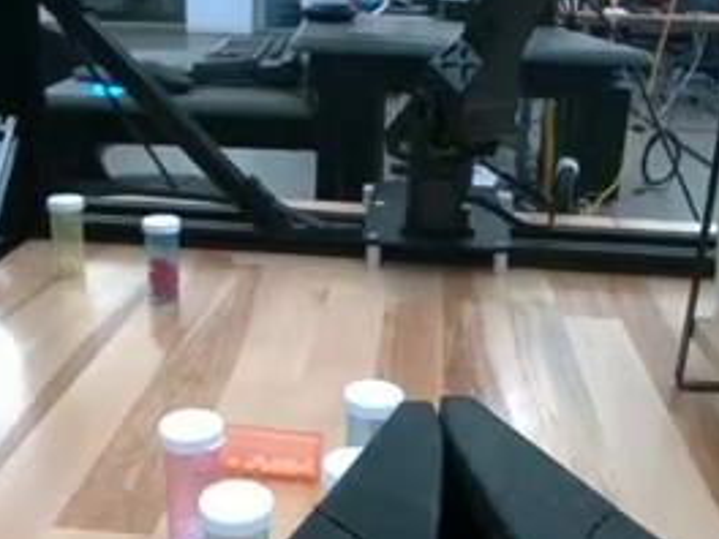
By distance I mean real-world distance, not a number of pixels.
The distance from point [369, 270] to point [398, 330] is 13 cm.
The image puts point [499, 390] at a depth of 56 cm.
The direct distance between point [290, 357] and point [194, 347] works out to 7 cm.
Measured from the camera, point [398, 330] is 65 cm away.
